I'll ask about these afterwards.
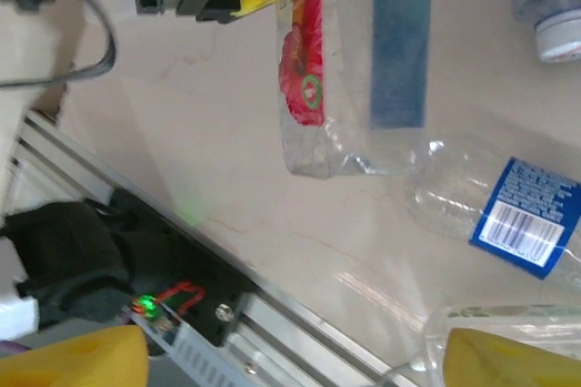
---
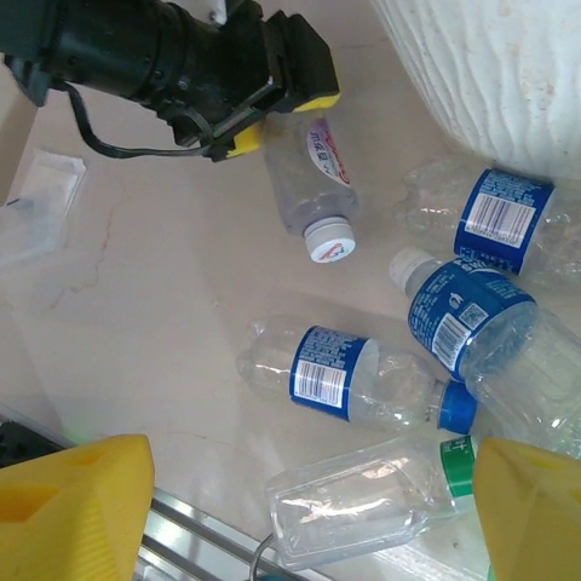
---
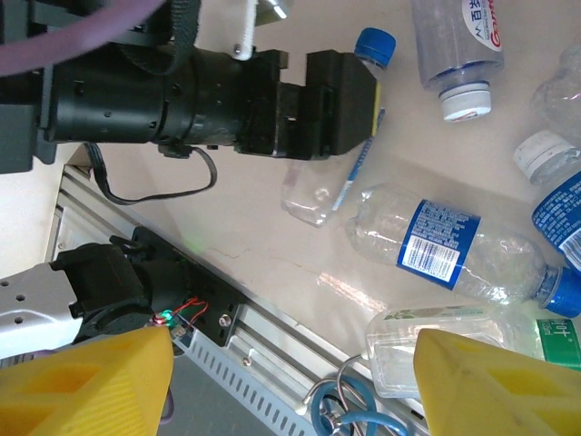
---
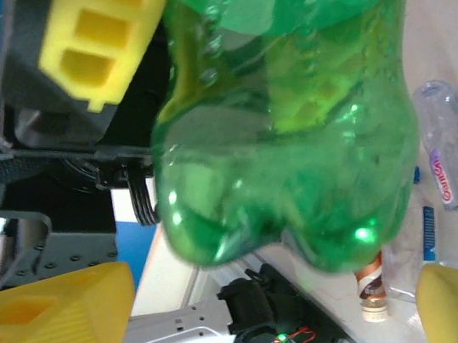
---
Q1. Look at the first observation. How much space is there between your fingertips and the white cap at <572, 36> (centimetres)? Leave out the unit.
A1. 22.7

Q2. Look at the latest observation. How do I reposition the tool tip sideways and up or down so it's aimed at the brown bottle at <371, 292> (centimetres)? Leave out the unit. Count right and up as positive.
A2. [12.5, -26.8]

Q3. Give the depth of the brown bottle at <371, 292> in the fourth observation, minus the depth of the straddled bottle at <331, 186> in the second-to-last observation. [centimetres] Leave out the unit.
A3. 8.2

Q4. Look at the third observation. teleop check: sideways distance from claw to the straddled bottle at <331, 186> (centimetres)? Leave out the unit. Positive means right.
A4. 3.6

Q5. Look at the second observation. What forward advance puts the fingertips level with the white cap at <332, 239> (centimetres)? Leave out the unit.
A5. 23.5

